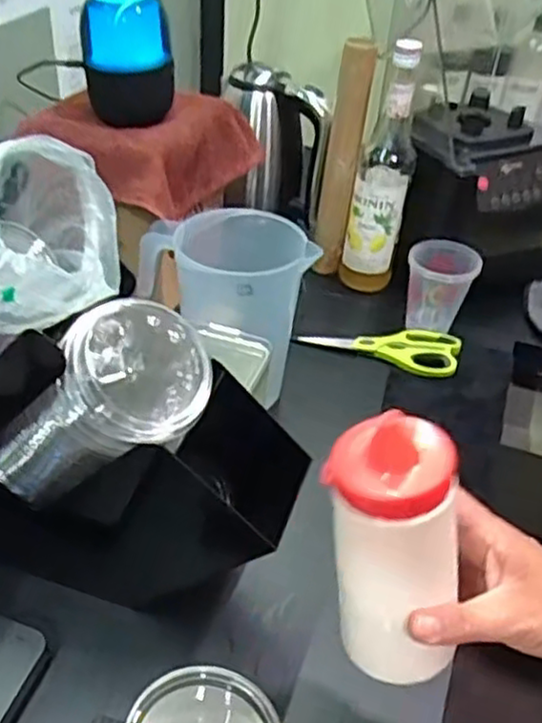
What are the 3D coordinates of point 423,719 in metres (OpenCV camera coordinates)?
(0.119, 0.280, 0.541)

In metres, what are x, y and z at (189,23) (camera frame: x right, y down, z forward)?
(-0.135, -0.543, 1.211)

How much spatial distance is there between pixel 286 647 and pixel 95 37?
63.0 cm

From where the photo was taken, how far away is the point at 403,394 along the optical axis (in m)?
0.88

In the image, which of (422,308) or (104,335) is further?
(422,308)

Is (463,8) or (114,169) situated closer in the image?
(114,169)

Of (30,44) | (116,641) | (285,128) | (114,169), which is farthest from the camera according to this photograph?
(285,128)

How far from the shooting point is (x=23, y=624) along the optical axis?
1.816 feet

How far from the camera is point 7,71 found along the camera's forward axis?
864 mm

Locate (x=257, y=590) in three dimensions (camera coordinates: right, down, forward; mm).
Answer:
(-12, 207, 625)

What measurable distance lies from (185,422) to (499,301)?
706 mm

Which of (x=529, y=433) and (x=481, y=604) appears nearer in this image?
(x=481, y=604)

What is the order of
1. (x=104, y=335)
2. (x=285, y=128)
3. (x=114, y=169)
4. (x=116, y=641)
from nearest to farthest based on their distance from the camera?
(x=104, y=335) → (x=116, y=641) → (x=114, y=169) → (x=285, y=128)

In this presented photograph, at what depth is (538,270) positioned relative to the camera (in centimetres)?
112.0

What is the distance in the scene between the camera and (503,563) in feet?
1.36

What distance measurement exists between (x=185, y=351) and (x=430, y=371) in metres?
0.48

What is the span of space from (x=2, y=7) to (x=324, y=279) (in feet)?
1.74

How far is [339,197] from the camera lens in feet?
3.29

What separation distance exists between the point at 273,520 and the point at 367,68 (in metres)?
0.58

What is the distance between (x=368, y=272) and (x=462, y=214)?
0.469 ft

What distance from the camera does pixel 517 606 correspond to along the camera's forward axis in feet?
1.29

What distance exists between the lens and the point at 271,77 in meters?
1.00

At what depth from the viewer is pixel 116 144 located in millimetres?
767
